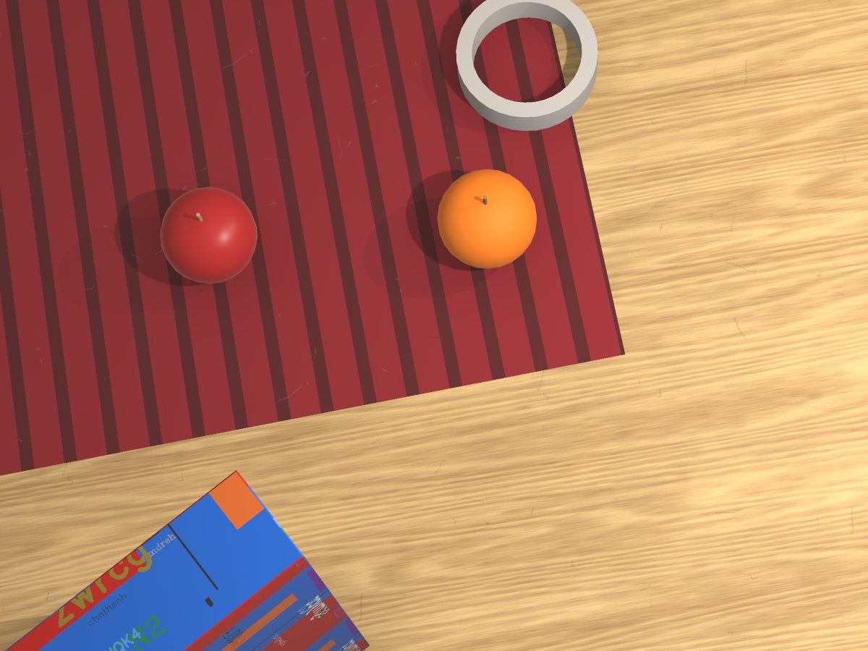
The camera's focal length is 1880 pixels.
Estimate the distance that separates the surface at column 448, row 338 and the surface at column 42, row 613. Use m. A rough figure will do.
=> 0.3 m
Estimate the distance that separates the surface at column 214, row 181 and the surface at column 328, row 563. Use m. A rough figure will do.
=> 0.3 m
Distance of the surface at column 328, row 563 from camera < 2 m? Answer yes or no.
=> yes
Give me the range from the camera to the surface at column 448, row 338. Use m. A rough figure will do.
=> 1.3 m
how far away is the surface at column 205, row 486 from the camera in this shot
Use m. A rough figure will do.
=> 1.2 m
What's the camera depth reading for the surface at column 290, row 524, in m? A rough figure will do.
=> 1.2 m
